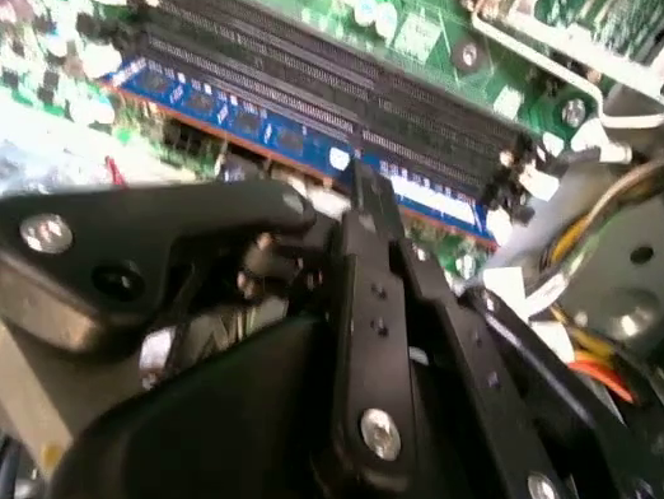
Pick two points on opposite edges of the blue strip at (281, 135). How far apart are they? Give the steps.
Real size ≈ 13.1 cm
Endpoints: (120, 70), (483, 217)
Size in the image = √((483 − 120)² + (217 − 70)²) = 392 px
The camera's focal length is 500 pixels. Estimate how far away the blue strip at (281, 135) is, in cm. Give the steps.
Depth = focal length × real size / size in the image = 500 × 13.1 / 392 = 16.7 cm
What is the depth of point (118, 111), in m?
0.176
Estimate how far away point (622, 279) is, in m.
0.223
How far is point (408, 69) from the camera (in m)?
0.169
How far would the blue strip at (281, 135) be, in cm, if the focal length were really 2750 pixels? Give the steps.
Depth = focal length × real size / size in the image = 2750 × 13.1 / 392 = 91.9 cm
